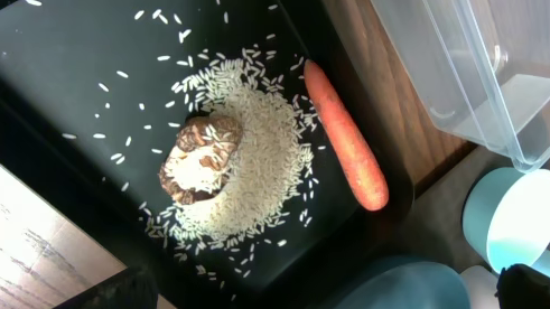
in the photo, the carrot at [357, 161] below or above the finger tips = above
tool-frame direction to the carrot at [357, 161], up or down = down
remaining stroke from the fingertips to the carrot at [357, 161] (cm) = 18
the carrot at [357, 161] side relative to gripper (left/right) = right
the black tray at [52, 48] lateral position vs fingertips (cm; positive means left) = 15
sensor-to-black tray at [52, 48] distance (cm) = 20
